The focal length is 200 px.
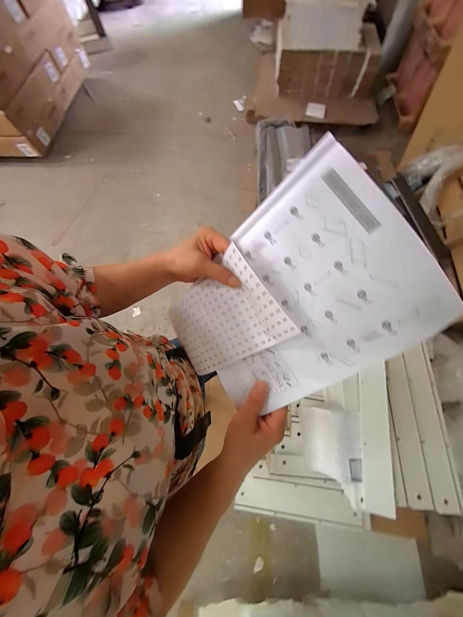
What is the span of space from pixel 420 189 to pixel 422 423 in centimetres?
199.1

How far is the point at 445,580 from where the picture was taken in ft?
3.170

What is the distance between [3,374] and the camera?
0.465ft

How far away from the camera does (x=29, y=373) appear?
154mm

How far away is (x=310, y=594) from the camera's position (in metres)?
0.867

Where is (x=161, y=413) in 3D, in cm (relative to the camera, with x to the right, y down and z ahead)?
(-8.7, 13.0, 25.3)

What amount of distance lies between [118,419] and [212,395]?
3.319ft

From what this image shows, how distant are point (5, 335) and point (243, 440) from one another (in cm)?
25.6

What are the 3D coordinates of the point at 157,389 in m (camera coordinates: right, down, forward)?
(-0.094, 0.103, 0.261)

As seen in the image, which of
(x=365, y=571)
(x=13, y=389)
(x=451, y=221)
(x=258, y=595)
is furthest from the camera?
(x=451, y=221)

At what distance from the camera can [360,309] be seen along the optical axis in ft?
0.705

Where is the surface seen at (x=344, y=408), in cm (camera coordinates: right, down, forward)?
(39.8, 35.3, 71.9)

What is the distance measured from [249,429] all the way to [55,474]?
0.616 ft

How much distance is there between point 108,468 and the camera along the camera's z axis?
181mm

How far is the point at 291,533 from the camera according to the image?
1.055m

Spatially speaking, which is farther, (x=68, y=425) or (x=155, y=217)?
(x=155, y=217)

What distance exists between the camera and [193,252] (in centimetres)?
26.3

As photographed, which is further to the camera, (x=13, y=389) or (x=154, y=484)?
(x=154, y=484)

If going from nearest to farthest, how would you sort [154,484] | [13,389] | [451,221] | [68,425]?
1. [13,389]
2. [68,425]
3. [154,484]
4. [451,221]

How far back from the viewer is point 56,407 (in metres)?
0.158

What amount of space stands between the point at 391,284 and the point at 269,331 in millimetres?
130

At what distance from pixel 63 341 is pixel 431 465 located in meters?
1.044

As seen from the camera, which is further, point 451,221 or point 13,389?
point 451,221
